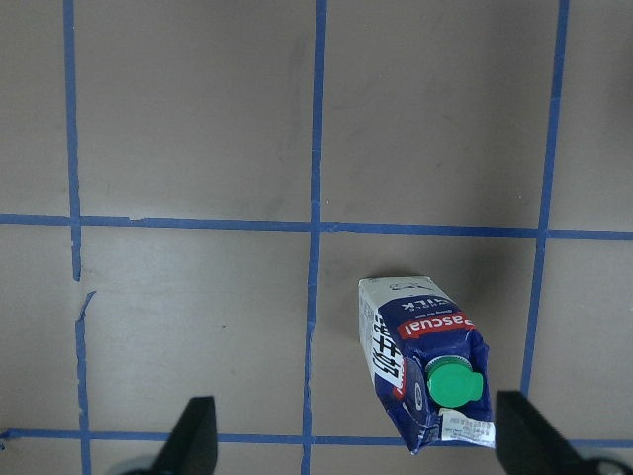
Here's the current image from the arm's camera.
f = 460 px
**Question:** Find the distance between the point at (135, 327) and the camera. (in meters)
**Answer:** 0.491

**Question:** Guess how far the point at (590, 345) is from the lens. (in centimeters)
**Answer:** 50.5

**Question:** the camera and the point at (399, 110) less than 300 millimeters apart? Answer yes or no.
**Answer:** No.

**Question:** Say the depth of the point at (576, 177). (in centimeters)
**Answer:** 47.5

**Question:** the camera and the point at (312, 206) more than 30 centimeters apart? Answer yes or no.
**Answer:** Yes.

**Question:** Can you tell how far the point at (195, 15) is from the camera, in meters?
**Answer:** 0.442

